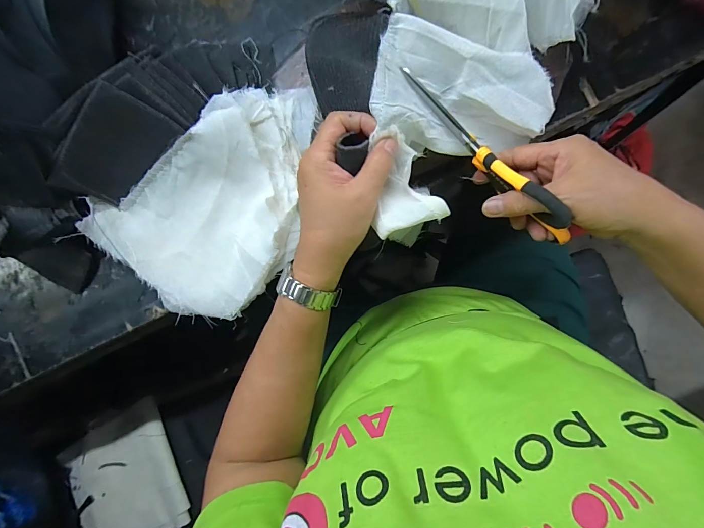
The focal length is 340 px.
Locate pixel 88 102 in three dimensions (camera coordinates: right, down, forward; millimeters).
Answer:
(-219, -134, 283)

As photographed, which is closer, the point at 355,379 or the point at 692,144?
the point at 355,379

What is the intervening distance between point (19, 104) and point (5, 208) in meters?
0.09

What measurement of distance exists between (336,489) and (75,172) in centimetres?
35.0

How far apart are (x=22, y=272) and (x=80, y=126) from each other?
21.1 cm

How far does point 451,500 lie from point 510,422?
0.184 feet

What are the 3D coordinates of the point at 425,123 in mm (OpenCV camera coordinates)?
(61, -118, 283)

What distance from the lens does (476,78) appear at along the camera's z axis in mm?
283

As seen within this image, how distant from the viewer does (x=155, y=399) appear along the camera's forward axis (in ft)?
2.04

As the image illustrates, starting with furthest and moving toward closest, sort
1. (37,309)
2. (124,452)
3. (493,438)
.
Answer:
(124,452) > (37,309) > (493,438)

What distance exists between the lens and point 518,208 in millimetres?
275

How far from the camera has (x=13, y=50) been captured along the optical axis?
0.895 ft

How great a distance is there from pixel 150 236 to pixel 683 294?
18.76 inches

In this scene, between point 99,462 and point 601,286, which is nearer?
point 601,286

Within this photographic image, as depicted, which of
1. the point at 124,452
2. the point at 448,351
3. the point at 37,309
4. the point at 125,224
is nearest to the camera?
the point at 448,351

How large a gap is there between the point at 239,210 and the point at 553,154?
0.29 metres

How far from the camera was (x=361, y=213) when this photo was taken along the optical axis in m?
0.26

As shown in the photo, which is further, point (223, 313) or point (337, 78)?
point (223, 313)

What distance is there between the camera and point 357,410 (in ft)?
0.83

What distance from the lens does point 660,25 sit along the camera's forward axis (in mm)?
319

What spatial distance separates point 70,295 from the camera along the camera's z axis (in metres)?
0.38

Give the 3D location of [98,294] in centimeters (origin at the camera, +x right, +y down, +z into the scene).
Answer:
(-28.3, 3.4, 37.8)

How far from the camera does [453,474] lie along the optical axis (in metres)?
0.20
